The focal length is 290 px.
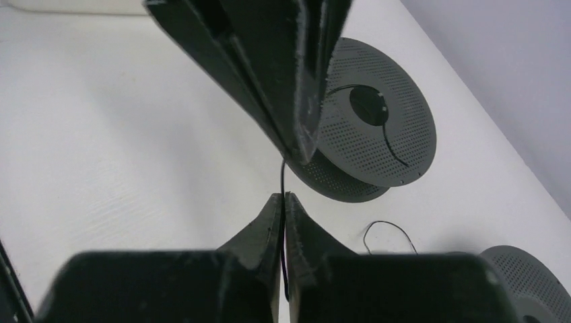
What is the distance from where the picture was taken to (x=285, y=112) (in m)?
0.108

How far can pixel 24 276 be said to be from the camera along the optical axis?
0.217 m

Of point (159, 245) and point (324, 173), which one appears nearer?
point (159, 245)

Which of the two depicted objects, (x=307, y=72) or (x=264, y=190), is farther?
(x=264, y=190)

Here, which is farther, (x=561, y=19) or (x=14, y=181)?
(x=561, y=19)

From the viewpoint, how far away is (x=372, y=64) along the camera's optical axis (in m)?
0.362

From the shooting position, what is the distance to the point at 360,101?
0.354 metres

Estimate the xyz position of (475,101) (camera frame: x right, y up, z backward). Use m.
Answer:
(0.381, 0.117, -0.561)

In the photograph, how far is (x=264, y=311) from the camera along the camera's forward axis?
0.226ft

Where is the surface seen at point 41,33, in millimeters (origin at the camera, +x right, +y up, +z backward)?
(-241, 127, -290)

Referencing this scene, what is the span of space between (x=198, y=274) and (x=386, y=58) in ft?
1.325

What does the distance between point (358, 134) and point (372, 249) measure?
0.140 meters

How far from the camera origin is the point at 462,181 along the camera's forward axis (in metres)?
0.452

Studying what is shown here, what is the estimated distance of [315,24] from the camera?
0.100 meters

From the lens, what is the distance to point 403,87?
36.9 centimetres

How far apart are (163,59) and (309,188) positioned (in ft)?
0.737

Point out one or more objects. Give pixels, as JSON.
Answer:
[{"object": "cable", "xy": [282, 176]}]

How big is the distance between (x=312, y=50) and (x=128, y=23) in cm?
31.7
